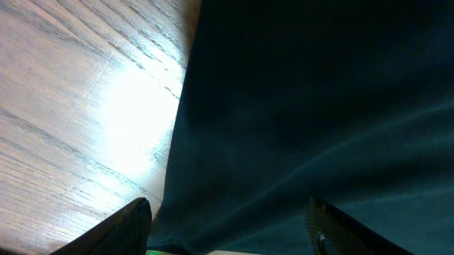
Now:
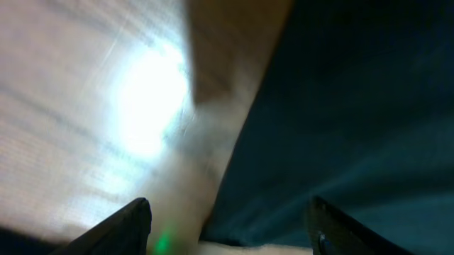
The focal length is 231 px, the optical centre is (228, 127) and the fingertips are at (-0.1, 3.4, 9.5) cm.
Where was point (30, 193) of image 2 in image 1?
[17, 209]
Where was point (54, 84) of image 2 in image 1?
[45, 104]
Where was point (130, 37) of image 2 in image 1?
[122, 59]
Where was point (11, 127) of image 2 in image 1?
[0, 145]
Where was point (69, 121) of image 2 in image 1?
[58, 139]
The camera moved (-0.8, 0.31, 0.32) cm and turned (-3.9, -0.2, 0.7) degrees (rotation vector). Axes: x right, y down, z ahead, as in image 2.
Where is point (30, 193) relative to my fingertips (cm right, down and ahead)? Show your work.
In image 1: (17, 209)
Lens distortion: small
Without the rotation = (17, 209) rotated by (3.9, 0.2, -0.7) degrees = (24, 194)
Shift in x = 24 - 30 = -6 px, too small to triangulate
Depth by eye ≈ 17.1 cm
Right of the camera ≈ -14.9 cm
Down from the camera ≈ 4.9 cm
Offset = (right, down, depth) - fingertips = (-14.9, 4.9, 17.1) - (-0.1, 3.4, 9.5) = (-14.8, 1.5, 7.6) cm
Would closing now pinch that exact spot? no
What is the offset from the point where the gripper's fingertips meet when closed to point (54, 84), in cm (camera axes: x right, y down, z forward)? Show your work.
In image 1: (45, 104)
Lens distortion: small
Without the rotation = (45, 104) rotated by (3.9, 0.2, -0.7) degrees = (44, 90)
Shift in x = 44 - 54 = -10 px
Pixels from centre = 44 - 228 = -184 px
Depth = (focal length × move right - pixels from centre × move ahead) / shift = (231 × (-0.8) - (-184) × 0.32) / (-10) = (-184.8 - (-58.88)) / (-10) = -125.92 / (-10) = 12.6 cm
Right of the camera = (x - centre x) × depth / focal length = (54 - 228) × 12.6 / 231 = -9.5 cm
Down from the camera = (y - centre y) × depth / focal length = (84 - 127) × 12.6 / 231 = -2.3 cm
Offset = (right, down, depth) - fingertips = (-9.5, -2.3, 12.6) - (-0.1, 3.4, 9.5) = (-9.4, -5.7, 3.1) cm
Would closing now pinch that exact spot? no
